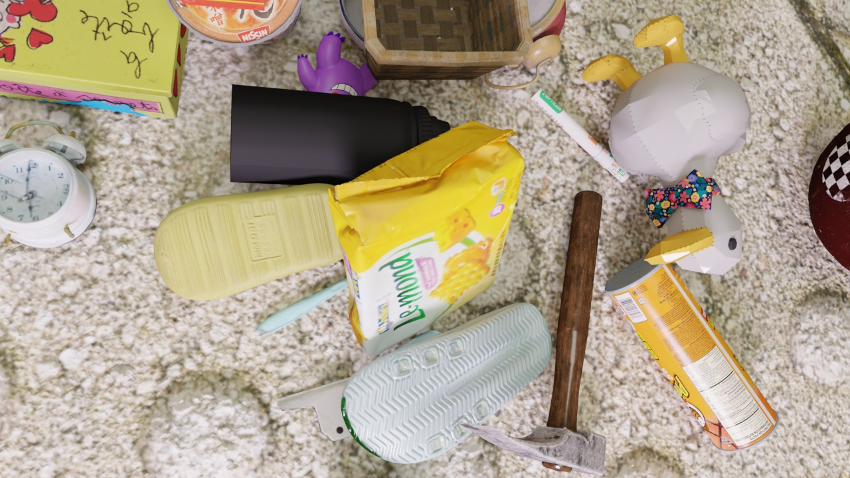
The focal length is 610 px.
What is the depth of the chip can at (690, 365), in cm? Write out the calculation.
Edges: (628, 265), (756, 444)
Real size across the view ≈ 24.1 cm
Size in the image = √((756 - 628)² + (444 - 265)²) = 220 px
Depth = focal length · real size / size in the image = 610 · 24.1 / 220 = 66.8 cm
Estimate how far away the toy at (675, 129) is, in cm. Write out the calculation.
Edges: (634, 40), (741, 257)
Real size across the view ≈ 26.2 cm
Size in the image = √((741 - 634)² + (257 - 40)²) = 242 px
Depth = focal length · real size / size in the image = 610 · 26.2 / 242 = 66.0 cm
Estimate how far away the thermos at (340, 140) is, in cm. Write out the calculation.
Edges: (230, 117), (449, 129)
Real size across the view ≈ 20.5 cm
Size in the image = √((449 - 230)² + (129 - 117)²) = 219 px
Depth = focal length · real size / size in the image = 610 · 20.5 / 219 = 57.1 cm
